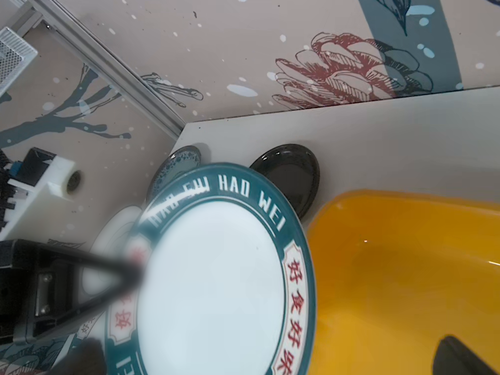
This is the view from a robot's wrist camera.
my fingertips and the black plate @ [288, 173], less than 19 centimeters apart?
no
